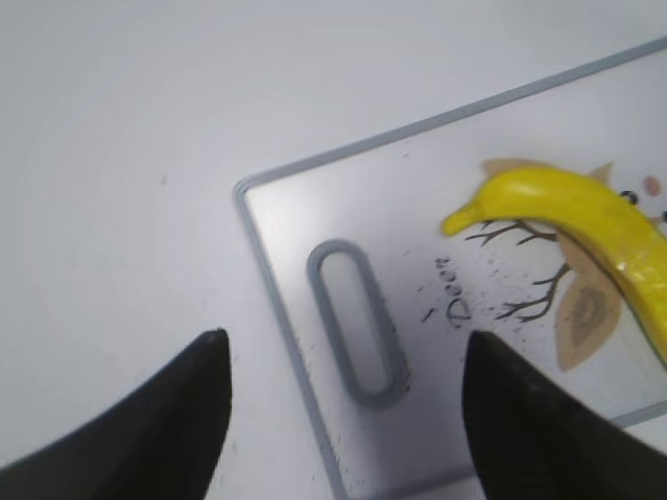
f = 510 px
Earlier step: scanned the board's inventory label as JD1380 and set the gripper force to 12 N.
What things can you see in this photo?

A yellow toy banana, a white board with a grey border and a deer picture, a pale surface under it, and two dark gripper fingers.

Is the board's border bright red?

No, the board's border is grey.

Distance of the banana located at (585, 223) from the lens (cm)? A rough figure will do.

30 centimeters.

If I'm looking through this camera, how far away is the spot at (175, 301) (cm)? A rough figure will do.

33 centimeters.

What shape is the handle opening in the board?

It is a long, narrow slot with rounded ends.

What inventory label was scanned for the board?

The board's inventory label was scanned as JD1380.

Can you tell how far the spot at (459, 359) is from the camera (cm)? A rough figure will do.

33 centimeters.

